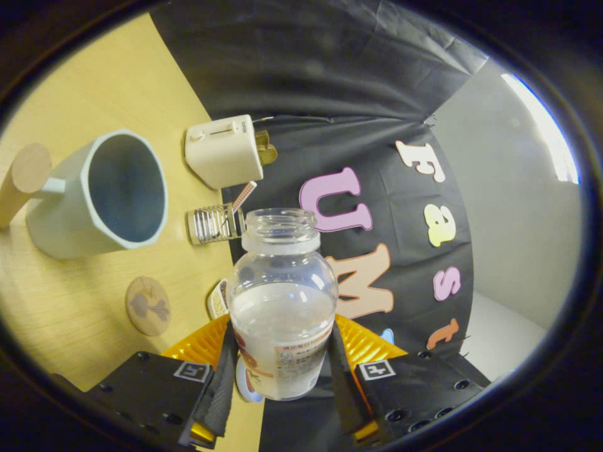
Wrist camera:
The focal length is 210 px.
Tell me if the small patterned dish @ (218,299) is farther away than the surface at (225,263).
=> no
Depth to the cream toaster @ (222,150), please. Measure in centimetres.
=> 39.3 centimetres
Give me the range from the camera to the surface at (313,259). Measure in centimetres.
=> 10.6 centimetres
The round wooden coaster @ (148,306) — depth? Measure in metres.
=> 0.155 metres
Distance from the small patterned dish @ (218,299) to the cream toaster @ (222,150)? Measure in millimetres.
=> 348 millimetres
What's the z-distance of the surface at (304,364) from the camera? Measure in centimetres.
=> 9.6 centimetres
